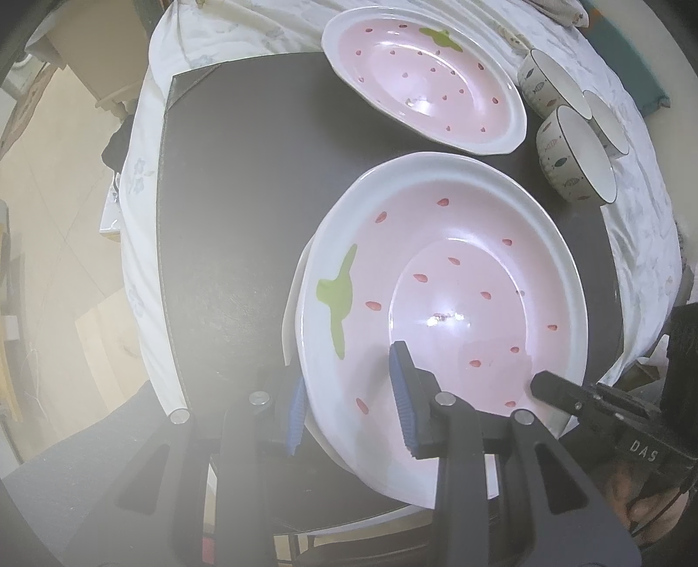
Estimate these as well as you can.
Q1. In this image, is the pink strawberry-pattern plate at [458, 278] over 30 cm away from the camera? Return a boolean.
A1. False

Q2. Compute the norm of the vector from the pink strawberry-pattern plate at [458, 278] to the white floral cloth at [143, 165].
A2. 23.7 cm

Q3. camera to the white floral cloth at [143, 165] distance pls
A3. 14.4 cm

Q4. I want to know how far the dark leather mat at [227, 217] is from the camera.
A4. 15.1 cm

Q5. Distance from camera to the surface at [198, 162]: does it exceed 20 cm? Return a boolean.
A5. False

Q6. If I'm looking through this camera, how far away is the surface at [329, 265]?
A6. 11.1 cm

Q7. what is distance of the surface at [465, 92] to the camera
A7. 19.6 cm

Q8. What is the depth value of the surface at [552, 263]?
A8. 15.1 cm

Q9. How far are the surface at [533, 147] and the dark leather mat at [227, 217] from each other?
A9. 29.7 cm

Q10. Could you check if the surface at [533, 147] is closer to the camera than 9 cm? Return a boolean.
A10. False

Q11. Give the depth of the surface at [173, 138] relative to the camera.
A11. 14.6 cm

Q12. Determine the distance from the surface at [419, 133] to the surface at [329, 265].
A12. 10.8 cm

